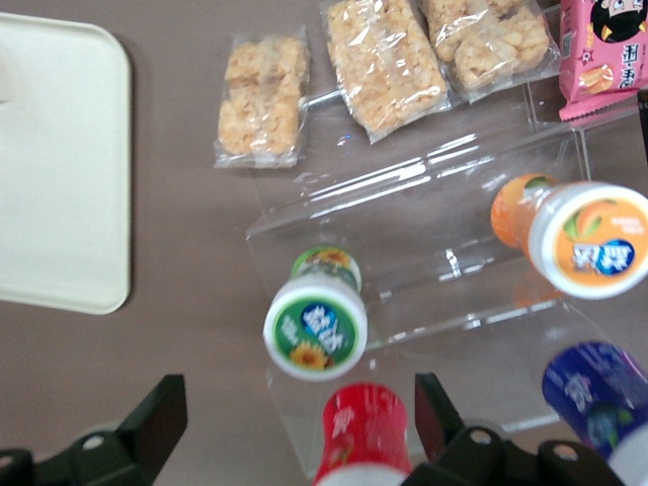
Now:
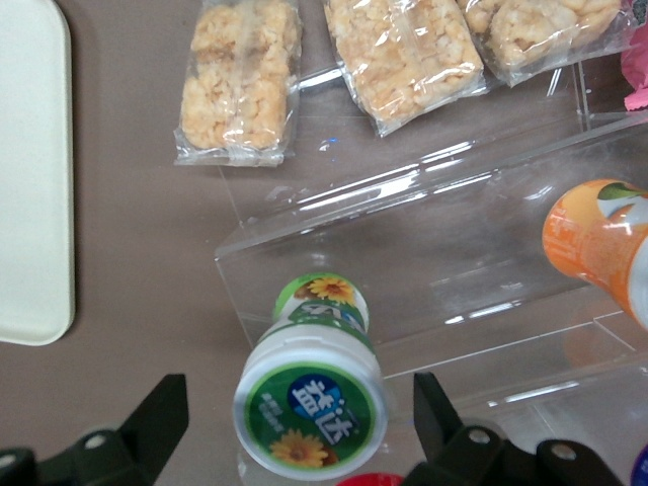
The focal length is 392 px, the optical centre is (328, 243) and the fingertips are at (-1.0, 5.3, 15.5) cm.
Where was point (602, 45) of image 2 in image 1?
[538, 71]
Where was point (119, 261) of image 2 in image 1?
[167, 246]
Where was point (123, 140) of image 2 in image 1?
[171, 148]
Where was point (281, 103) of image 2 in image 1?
[295, 119]
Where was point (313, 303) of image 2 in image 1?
[319, 264]
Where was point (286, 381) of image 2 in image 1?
[299, 308]
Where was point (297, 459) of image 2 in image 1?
[307, 362]
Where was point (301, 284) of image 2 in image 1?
[310, 254]
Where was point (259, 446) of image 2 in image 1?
[282, 354]
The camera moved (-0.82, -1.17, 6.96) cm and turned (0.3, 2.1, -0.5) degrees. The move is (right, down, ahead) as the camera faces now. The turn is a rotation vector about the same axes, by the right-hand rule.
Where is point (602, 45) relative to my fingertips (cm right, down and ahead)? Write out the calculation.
In image 1: (538, 71)
Lens distortion: small
With the camera's turn undone = (538, 71) rotated by (-0.3, -2.1, 0.5) degrees = (521, 78)
Disparity in x = 521 - 602 = -81 px
Pixels from centre = 521 - 328 = 193 px
Depth = (focal length * move right - pixels from centre * move ahead) / disparity = (392 * (-0.82) - 193 * 6.96) / (-81) = (-321.44 - 1343.28) / (-81) = -1664.72 / (-81) = 20.6 cm
Right of the camera: about 14.7 cm
Down from the camera: about -10.6 cm
From the fingertips = (right, down, depth) - fingertips = (14.7, -10.6, 20.6) - (-1.0, 5.3, 15.5) = (15.7, -15.9, 5.1) cm
Between the fingers? no
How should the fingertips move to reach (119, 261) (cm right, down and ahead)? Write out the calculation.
In image 1: (167, 246)
Lens distortion: small
With the camera's turn undone = (167, 246) rotated by (-0.3, -2.1, 0.5) degrees = (150, 247)
Disparity in x = 150 - 119 = 31 px
Pixels from centre = 150 - 328 = -178 px
Depth = (focal length * move right - pixels from centre * move ahead) / disparity = (392 * (-0.82) - (-178) * 6.96) / 31 = (-321.44 - (-1238.88)) / 31 = 917.44 / 31 = 29.6 cm
Right of the camera = (x - centre x) * depth / focal length = (119 - 328) * 29.6 / 392 = -15.8 cm
Down from the camera = (y - centre y) * depth / focal length = (261 - 243) * 29.6 / 392 = 1.4 cm
From the fingertips = (right, down, depth) - fingertips = (-15.8, 1.4, 29.6) - (-1.0, 5.3, 15.5) = (-14.8, -3.9, 14.1) cm
Between the fingers? no
